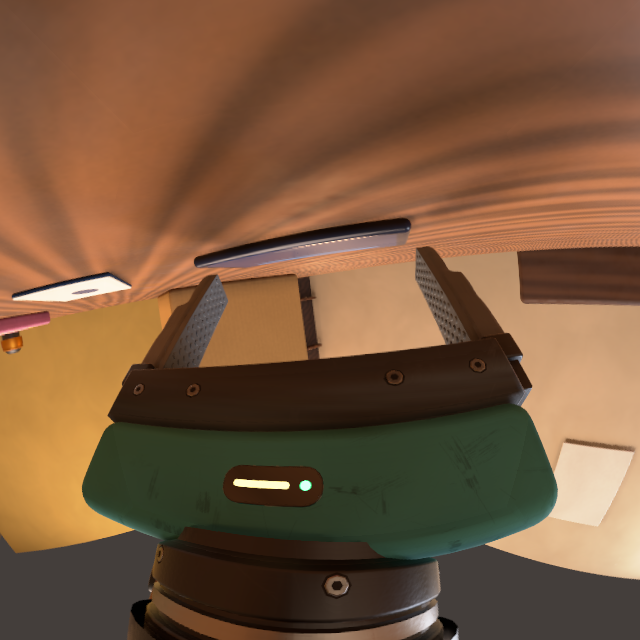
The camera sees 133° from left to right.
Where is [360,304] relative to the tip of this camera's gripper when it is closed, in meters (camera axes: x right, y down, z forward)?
(0.261, -0.074, 1.596)

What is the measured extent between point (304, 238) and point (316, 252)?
0.045 meters

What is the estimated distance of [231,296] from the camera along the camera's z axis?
574 millimetres

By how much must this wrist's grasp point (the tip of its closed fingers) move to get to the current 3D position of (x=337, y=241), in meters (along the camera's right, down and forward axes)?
(0.012, -0.020, 0.004)

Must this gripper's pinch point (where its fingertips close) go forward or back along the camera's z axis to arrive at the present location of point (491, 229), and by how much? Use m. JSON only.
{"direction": "forward", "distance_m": 0.042}

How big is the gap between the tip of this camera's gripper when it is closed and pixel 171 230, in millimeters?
79

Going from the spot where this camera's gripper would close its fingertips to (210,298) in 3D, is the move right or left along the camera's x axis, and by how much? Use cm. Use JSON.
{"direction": "left", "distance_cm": 5.6}

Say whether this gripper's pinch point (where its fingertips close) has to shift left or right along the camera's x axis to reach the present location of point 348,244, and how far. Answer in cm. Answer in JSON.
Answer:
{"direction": "right", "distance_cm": 2.1}

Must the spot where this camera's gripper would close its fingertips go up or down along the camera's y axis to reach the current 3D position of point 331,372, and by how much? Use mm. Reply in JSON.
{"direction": "down", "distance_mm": 38}

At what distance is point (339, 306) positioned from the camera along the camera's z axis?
6.244 feet

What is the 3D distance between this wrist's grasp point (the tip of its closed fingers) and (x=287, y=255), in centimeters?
5.3

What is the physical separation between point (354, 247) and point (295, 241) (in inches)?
2.13

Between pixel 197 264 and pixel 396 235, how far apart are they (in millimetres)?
134

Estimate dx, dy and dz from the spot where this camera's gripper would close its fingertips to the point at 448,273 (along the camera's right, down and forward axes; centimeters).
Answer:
(5.9, 0.5, -3.9)

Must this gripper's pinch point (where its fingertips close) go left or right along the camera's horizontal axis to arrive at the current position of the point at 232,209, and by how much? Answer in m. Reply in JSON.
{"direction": "left", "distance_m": 0.030}

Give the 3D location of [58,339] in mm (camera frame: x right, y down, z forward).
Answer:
(-1755, 131, 1261)

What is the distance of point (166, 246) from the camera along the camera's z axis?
0.129m

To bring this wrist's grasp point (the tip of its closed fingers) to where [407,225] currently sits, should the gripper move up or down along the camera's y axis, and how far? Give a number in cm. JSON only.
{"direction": "up", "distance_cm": 2.6}

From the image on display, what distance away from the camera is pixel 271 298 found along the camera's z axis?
2.090 ft

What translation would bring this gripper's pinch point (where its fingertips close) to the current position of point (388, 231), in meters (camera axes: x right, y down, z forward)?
(0.040, -0.023, -0.008)
